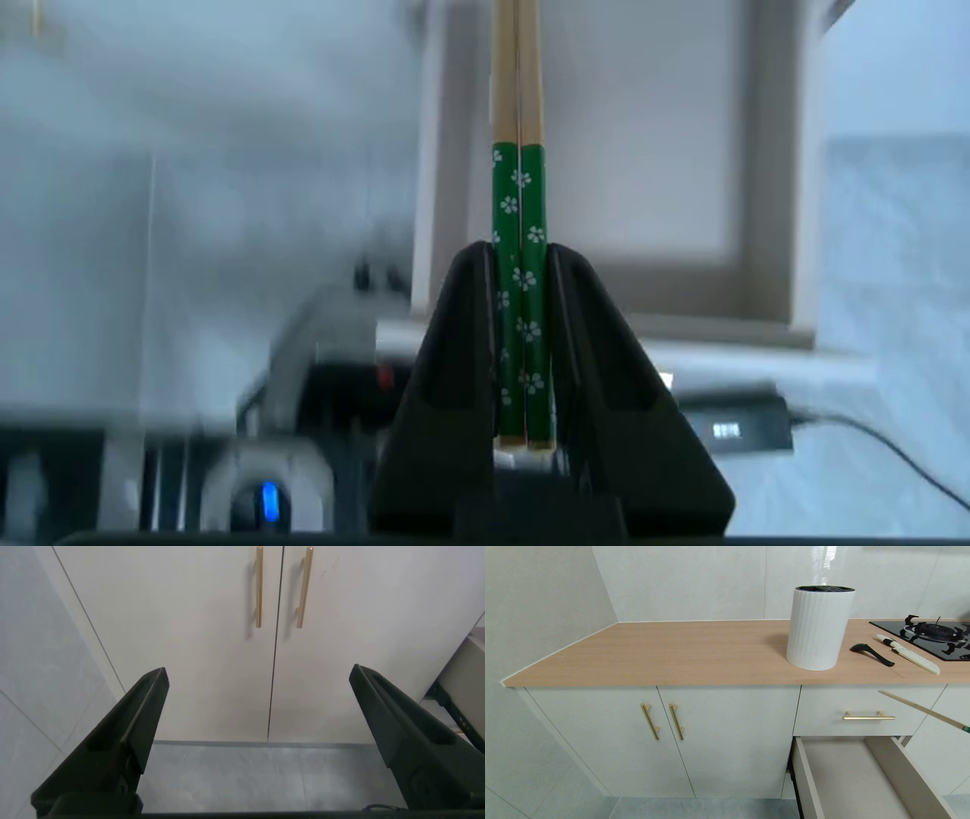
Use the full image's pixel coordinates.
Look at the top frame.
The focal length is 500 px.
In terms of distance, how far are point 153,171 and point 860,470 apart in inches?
57.43

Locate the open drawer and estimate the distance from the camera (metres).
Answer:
(637, 166), 0.563 metres

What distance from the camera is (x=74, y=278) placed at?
3.192ft

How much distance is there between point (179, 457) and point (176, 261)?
72.0 centimetres

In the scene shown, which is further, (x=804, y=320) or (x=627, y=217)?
(x=627, y=217)

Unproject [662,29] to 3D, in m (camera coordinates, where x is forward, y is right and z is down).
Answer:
(0.559, 0.203, -0.275)

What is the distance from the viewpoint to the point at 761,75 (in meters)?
0.501

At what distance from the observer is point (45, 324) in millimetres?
942

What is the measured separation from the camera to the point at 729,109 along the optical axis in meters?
0.545

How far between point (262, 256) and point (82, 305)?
368 mm

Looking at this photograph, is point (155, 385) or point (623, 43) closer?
point (623, 43)

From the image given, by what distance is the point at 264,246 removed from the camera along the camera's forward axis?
3.383ft

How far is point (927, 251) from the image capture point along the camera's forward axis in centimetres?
78.7

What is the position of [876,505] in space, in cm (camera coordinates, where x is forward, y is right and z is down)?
(81.2, 64.5, 38.1)

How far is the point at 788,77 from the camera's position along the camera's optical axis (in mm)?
432

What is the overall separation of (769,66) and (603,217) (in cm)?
21.6

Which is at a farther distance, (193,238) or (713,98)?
(193,238)

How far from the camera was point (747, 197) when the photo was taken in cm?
53.7
